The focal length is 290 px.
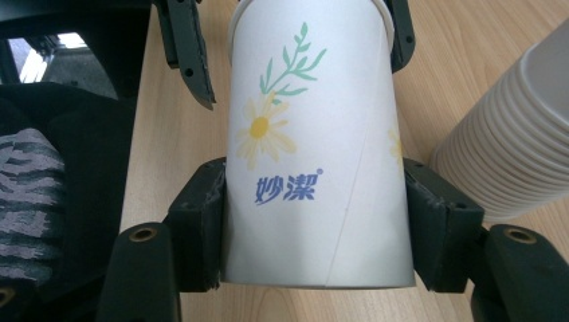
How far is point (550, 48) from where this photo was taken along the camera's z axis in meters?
0.133

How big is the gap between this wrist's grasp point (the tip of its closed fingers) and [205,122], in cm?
16.0

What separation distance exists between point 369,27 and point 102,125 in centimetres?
29.9

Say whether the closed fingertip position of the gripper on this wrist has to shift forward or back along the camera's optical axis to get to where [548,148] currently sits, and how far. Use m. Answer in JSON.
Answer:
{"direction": "forward", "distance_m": 0.026}

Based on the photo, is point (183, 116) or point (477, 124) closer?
point (477, 124)

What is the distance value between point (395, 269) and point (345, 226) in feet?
0.055

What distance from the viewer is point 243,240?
0.074 meters

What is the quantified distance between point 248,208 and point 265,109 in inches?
1.03

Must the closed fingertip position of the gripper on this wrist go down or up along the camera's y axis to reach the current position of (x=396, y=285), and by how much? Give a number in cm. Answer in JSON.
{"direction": "down", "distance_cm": 2.3}

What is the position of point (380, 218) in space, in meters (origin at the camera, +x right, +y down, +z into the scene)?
(0.024, 0.014, 0.072)

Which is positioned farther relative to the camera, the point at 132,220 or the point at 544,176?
the point at 132,220

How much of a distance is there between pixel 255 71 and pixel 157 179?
0.561ft

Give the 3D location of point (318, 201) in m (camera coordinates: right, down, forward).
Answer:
(0.008, 0.010, 0.069)

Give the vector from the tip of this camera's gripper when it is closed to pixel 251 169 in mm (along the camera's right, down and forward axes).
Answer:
(-17, -4, -37)

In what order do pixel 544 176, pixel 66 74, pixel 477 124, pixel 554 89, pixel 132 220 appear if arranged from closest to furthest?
pixel 554 89, pixel 544 176, pixel 477 124, pixel 132 220, pixel 66 74

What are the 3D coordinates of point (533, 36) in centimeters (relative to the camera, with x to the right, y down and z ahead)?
(26.6, -13.2, 30.9)

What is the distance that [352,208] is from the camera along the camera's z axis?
0.070m

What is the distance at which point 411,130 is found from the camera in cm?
24.6

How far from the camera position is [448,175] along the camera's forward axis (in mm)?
202

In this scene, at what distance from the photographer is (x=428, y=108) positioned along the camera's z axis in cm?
25.9

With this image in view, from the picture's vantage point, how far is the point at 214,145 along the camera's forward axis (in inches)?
9.32

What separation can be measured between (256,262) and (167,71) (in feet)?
0.845

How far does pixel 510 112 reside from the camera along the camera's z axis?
0.490 ft

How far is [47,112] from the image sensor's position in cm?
31.0

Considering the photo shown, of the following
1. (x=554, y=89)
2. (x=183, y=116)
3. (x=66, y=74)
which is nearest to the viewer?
(x=554, y=89)

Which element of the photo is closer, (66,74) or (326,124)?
(326,124)

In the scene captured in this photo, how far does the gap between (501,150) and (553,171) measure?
0.077ft
